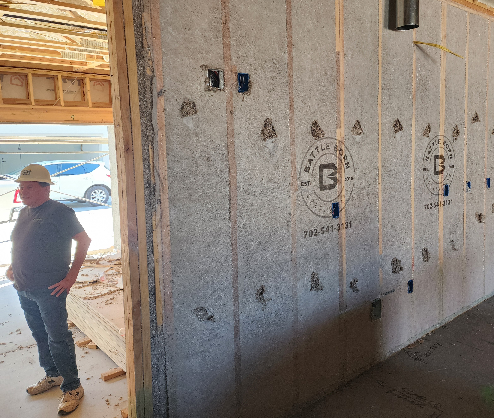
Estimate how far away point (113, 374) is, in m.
2.889
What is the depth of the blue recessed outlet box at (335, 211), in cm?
242.8
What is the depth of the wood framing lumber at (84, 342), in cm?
345.5
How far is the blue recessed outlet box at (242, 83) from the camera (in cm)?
189.9
